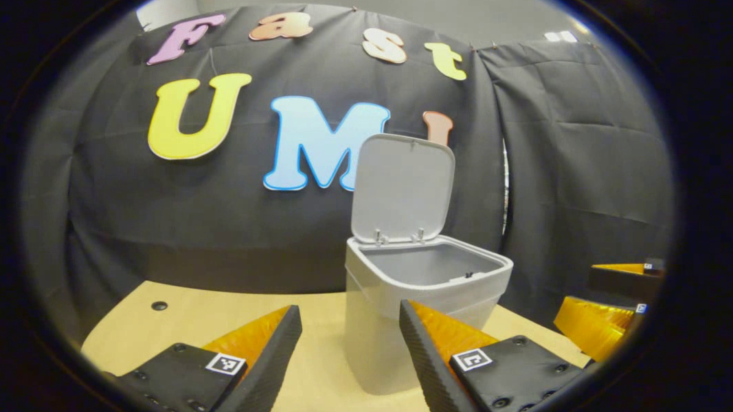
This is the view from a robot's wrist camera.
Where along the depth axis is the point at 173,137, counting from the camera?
The camera's distance to the point at 173,137 comes out to 422 mm.
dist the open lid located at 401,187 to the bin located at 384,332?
The Euclidean distance from the open lid located at 401,187 to the bin located at 384,332 measures 285 mm.
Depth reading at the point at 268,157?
Along the camera's viewing axis, the point at 268,157 is 581 mm out.
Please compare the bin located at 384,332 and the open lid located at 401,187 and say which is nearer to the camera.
Looking at the bin located at 384,332 and the open lid located at 401,187, what sits nearer the lens is the bin.
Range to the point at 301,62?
From the look of it, the point at 301,62 is 582 mm from the camera.
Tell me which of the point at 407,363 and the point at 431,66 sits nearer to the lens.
Of the point at 407,363 and the point at 431,66, nearest the camera position is the point at 407,363.
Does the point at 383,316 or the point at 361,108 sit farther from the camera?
Comparing how far the point at 383,316 and the point at 361,108 are from the camera, the farther is the point at 361,108.
